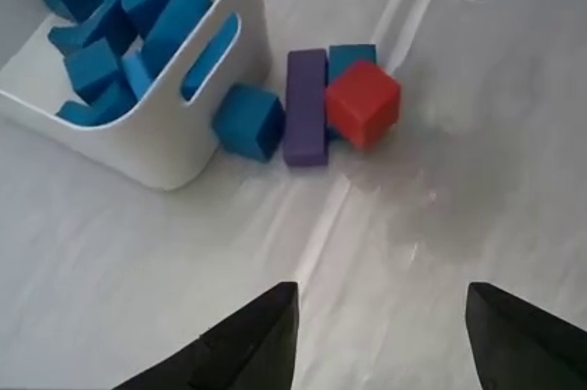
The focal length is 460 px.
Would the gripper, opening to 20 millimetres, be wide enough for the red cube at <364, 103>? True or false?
false

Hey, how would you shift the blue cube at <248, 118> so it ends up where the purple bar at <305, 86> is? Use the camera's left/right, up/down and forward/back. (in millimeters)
31 millimetres right, 25 millimetres up, 21 millimetres forward

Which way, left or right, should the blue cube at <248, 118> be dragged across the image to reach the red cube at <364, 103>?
right

